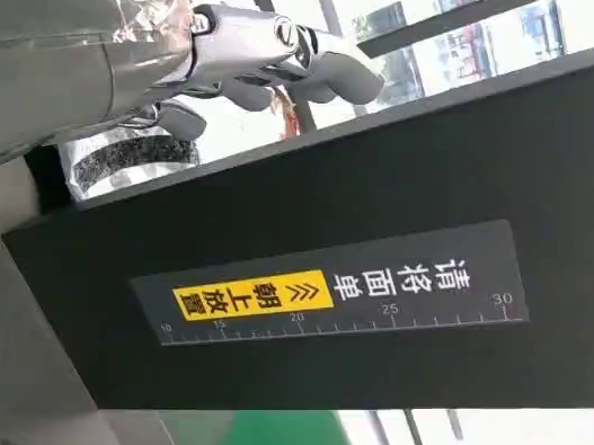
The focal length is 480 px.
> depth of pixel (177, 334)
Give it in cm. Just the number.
27.4
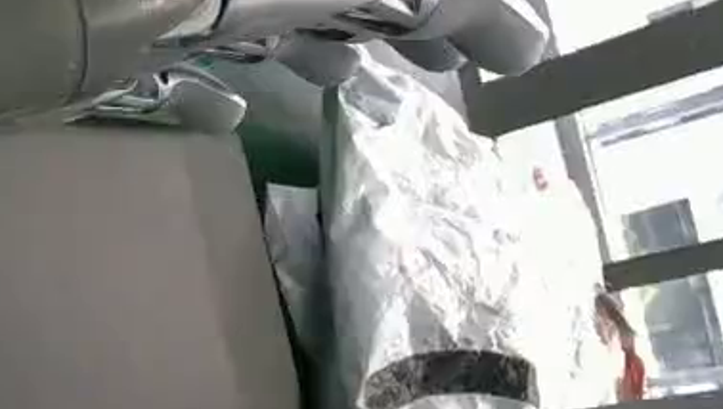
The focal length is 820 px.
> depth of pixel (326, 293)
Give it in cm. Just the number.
40.5
